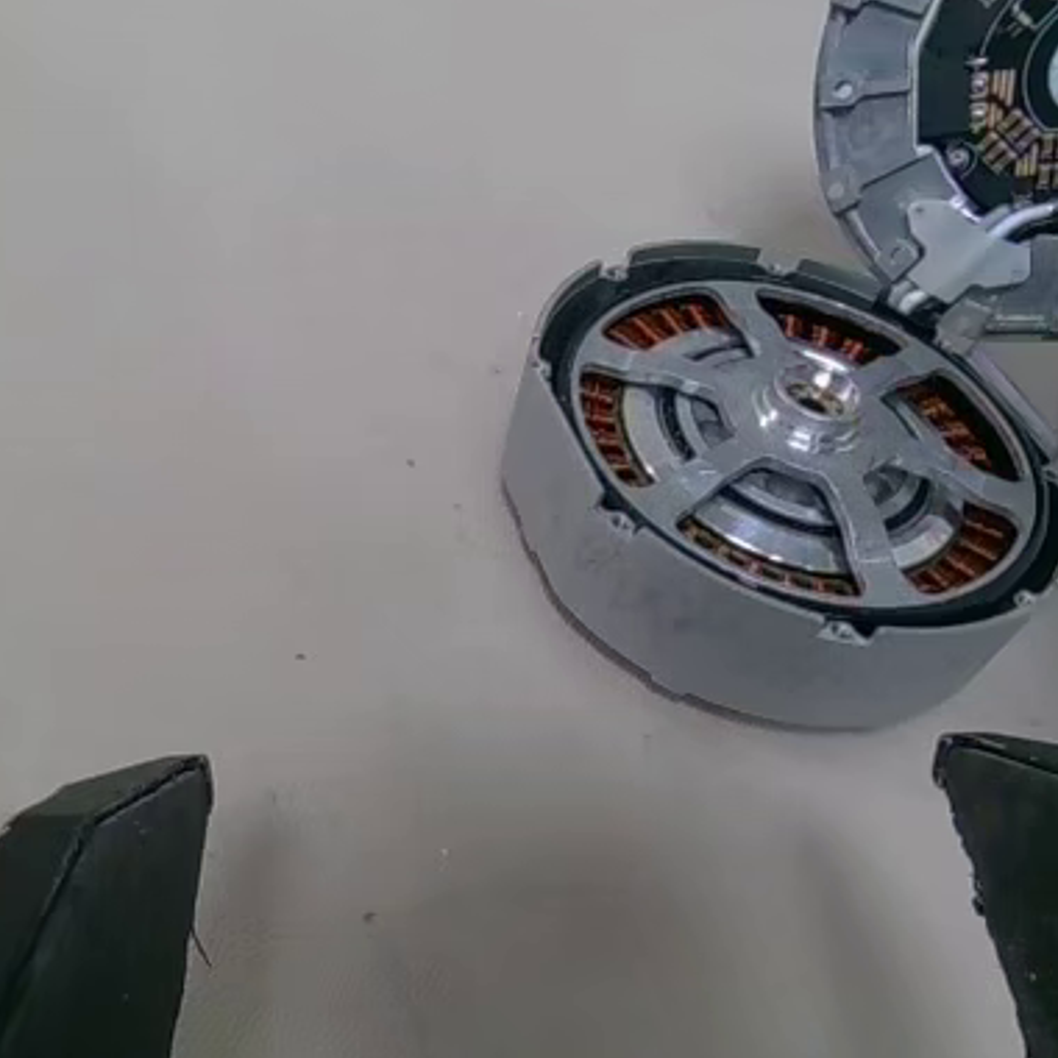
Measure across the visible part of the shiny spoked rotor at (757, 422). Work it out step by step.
Real span ≈ 7.5 cm
Opposite edges: (583, 335), (1029, 558)
Apparent span = √((1029 - 583)² + (558 - 335)²) = 499 px
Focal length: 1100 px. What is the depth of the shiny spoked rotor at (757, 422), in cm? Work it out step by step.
Distance = focal length × real span / apparent span = 1100 × 7.5 / 499 = 16.5 cm
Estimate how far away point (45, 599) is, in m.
0.154
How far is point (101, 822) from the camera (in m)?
0.078
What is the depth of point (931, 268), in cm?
18.0
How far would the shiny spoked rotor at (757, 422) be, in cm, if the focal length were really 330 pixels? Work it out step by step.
Distance = focal length × real span / apparent span = 330 × 7.5 / 499 = 5.0 cm
